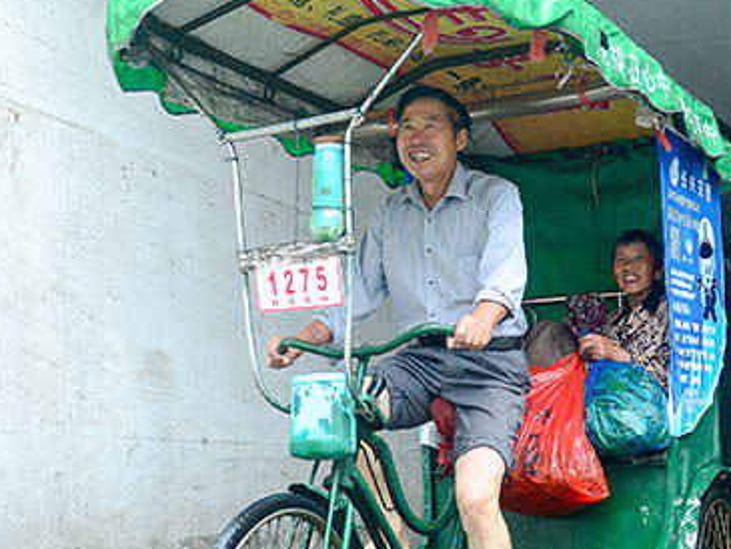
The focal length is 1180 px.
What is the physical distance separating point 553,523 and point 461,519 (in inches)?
27.3

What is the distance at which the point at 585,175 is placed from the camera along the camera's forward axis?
476cm

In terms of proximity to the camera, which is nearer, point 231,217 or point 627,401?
point 627,401

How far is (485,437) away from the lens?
3338 mm

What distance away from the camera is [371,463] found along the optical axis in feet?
11.0

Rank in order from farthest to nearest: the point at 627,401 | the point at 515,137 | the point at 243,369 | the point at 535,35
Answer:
the point at 243,369 > the point at 515,137 > the point at 627,401 > the point at 535,35

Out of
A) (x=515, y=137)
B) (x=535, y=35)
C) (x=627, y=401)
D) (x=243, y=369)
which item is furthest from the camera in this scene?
(x=243, y=369)

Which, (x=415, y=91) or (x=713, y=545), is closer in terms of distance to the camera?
(x=415, y=91)

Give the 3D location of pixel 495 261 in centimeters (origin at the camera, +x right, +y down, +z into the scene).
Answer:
(38, -4, 345)

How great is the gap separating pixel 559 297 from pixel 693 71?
4198 millimetres

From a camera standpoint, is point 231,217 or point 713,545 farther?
point 231,217

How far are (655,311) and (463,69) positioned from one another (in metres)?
1.20

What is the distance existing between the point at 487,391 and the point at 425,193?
26.4 inches

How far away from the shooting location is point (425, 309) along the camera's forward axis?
142 inches

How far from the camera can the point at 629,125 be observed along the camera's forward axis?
4.42 metres

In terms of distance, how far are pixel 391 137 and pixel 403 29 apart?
496 mm

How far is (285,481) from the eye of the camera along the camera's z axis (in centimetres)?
660

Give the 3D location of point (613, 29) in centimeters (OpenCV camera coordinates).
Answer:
(76, -76, 361)

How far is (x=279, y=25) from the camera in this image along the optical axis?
3.65 meters

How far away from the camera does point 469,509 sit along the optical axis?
3269mm

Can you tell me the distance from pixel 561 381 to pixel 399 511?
2.58ft

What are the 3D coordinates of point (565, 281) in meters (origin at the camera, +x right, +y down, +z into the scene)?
(0.83, 0.03, 4.83)

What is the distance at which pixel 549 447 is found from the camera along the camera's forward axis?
3.77 meters
